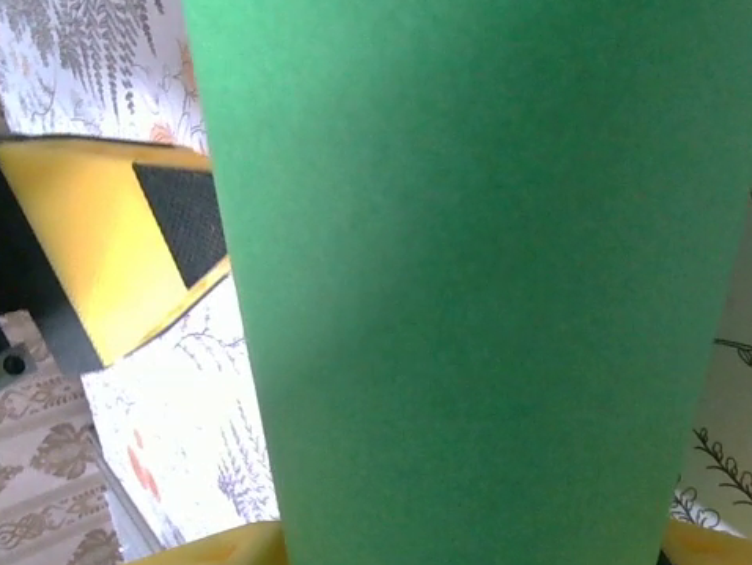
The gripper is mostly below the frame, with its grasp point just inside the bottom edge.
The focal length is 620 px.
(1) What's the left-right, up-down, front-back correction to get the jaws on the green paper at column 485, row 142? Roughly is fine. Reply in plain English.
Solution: The end effector reaches the green paper with its fingertips after moving 1 millimetre right, 64 millimetres up and 23 millimetres back.
